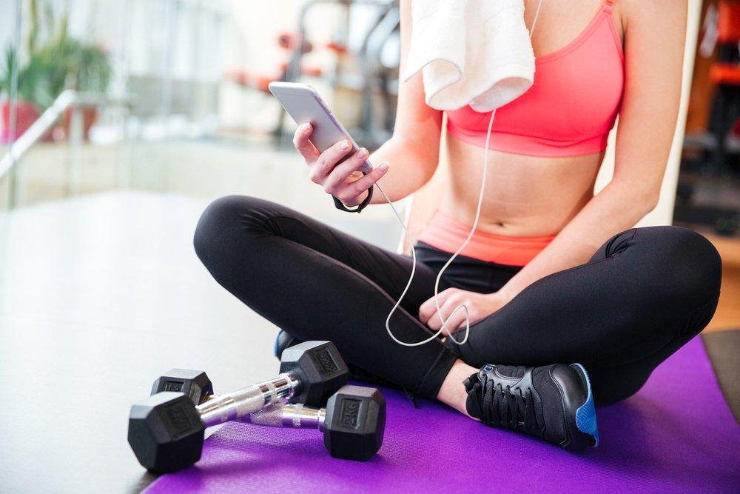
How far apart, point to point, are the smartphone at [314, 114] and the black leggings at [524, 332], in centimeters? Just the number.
33.0
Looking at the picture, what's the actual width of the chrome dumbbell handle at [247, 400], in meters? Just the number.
0.027
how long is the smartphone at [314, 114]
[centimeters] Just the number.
13.8
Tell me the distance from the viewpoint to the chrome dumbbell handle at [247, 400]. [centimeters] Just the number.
117.4
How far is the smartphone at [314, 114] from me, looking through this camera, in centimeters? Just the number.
121.2
